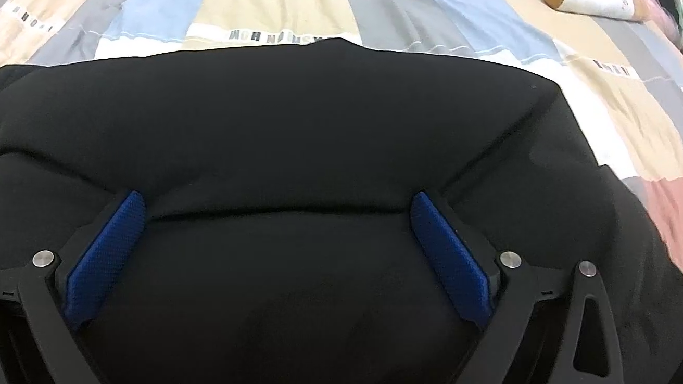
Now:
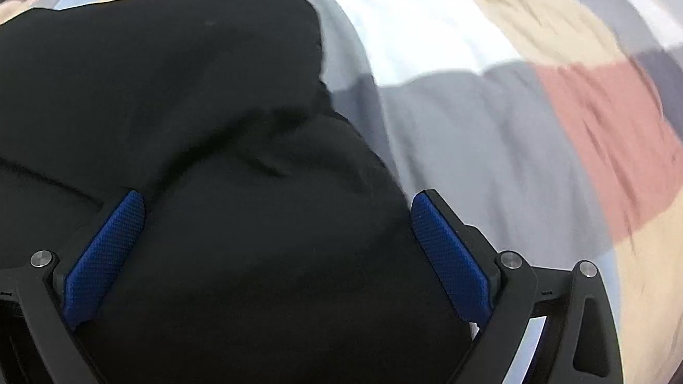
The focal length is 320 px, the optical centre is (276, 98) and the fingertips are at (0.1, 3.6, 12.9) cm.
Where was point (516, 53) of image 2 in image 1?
[632, 168]
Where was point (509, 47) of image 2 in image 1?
[629, 161]
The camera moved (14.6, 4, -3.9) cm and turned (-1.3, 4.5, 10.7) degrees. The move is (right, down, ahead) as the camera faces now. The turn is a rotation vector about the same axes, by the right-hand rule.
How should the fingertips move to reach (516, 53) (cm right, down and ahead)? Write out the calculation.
In image 1: (632, 168)
Lens distortion: too large to triangulate
Depth by eye ≈ 23.1 cm
Right of the camera ≈ 22.0 cm
Down from the camera ≈ -4.1 cm
From the fingertips = (right, down, depth) - fingertips = (22.0, -4.1, 23.1) - (0.1, 3.6, 12.9) = (21.9, -7.7, 10.2) cm
Between the fingers? no
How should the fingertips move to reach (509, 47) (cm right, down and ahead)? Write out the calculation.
In image 1: (629, 161)
Lens distortion: too large to triangulate
Depth by eye ≈ 23.7 cm
Right of the camera ≈ 21.8 cm
Down from the camera ≈ -4.7 cm
From the fingertips = (right, down, depth) - fingertips = (21.8, -4.7, 23.7) - (0.1, 3.6, 12.9) = (21.7, -8.3, 10.8) cm
Between the fingers? no
